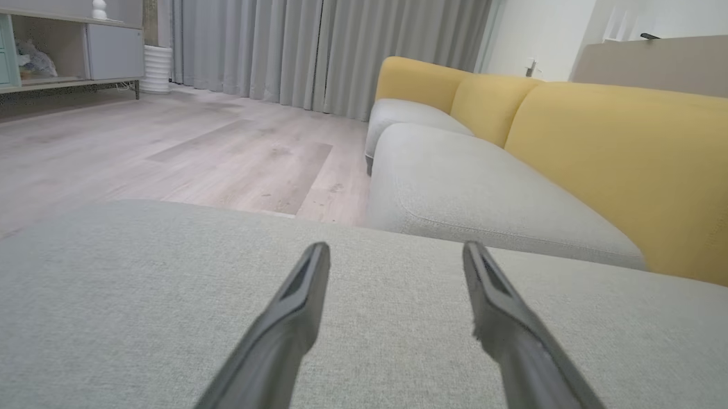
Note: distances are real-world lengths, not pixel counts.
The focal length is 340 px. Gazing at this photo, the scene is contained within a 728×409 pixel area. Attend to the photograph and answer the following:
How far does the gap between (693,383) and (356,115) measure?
11.839 feet

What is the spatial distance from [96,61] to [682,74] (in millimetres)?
2885

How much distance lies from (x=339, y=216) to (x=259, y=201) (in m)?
0.307

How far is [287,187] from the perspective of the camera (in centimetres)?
151.5

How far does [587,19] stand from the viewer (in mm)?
1603

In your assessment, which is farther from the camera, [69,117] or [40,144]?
[69,117]

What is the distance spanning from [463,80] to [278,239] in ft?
8.448

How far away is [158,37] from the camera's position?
2.984 meters

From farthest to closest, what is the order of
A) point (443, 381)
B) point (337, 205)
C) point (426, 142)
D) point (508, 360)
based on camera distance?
point (337, 205) > point (426, 142) > point (443, 381) > point (508, 360)

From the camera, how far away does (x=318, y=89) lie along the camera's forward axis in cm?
358.0

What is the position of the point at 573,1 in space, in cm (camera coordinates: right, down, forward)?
(112.0, -109.3, 175.1)

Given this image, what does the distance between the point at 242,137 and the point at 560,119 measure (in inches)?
68.33

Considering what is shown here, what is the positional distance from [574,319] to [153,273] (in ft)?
1.234

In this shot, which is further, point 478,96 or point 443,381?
point 478,96

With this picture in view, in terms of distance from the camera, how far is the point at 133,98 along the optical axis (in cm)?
264.1

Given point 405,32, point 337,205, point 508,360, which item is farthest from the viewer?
point 405,32

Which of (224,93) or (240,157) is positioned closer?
(240,157)

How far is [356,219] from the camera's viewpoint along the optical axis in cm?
132.8

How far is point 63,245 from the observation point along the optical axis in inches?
12.48

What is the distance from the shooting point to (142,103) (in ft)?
8.188

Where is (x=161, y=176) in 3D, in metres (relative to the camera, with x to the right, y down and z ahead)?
(-0.802, -0.111, 1.413)

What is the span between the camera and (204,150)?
1786 mm

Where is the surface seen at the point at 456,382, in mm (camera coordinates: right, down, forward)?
(62, 120, 216)
